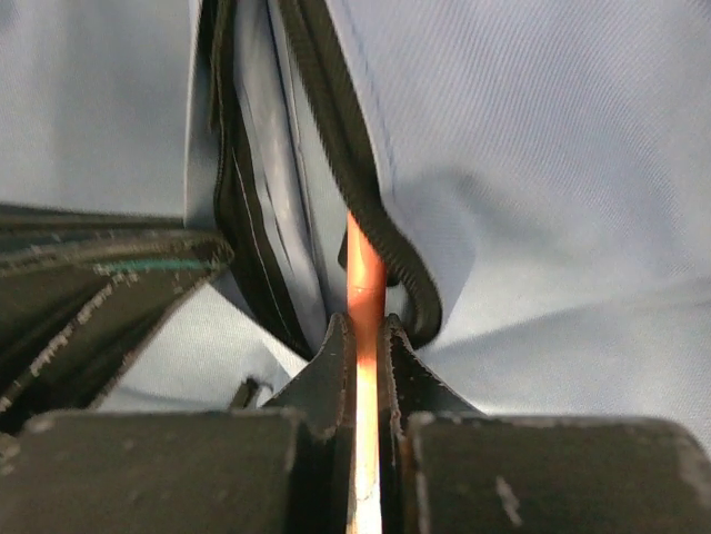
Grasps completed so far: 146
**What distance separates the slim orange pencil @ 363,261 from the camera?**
The slim orange pencil @ 363,261 sits about 13.4 cm away.

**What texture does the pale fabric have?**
Fine woven ribbing

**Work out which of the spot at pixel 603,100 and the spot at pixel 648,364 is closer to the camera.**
The spot at pixel 603,100, by the look of it.

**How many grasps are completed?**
146 grasps have been completed so far.

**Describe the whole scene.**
Pale grey-blue fabric fills most of the view, with an open dark zip running down from the top. Two dark gripper jaws reach up from the bottom and hold a slim, shiny orange object whose far end is at the opening. A worn black strap or strip with a bit of green comes in from the left.

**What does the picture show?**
A dark gripper holds a slim orange stick-like object at the zipped opening of a pale grey-blue fabric item.

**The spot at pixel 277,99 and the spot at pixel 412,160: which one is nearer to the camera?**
Closer: the spot at pixel 412,160

